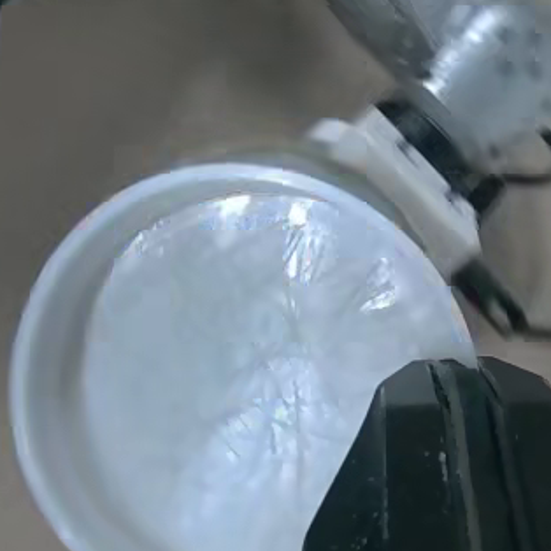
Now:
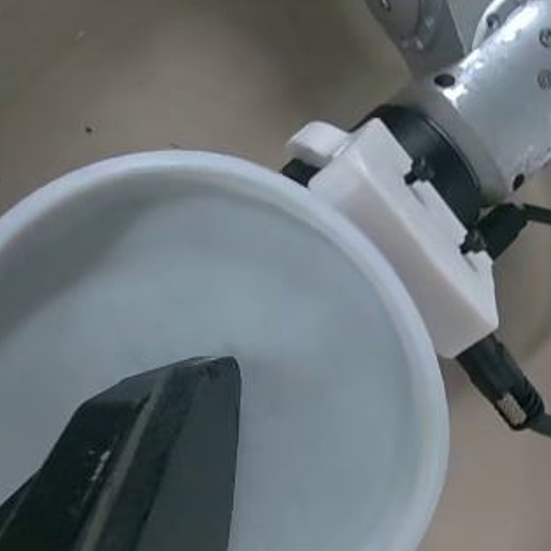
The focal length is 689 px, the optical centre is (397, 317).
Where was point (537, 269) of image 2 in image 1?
[520, 211]
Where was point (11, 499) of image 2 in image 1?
on the gripper
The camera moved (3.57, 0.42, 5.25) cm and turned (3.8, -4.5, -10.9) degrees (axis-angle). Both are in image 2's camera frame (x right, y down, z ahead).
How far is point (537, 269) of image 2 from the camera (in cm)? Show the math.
In image 1: (520, 211)
Lens distortion: small
With the camera's turn undone = (520, 211) rotated by (-3.8, 4.5, 10.9) degrees = (589, 286)
Disparity in x = 589 - 537 = 52 px
Pixels from centre = 589 - 397 = 192 px
Depth = (focal length * move right - pixels from centre * move ahead) / disparity = (689 * 3.57 - 192 * 5.25) / 52 = (2459.73 - 1008) / 52 = 1451.73 / 52 = 27.9 cm
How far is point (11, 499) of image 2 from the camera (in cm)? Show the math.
In image 1: it moves with the camera, so can't triangulate
Depth ~ 6.2 cm
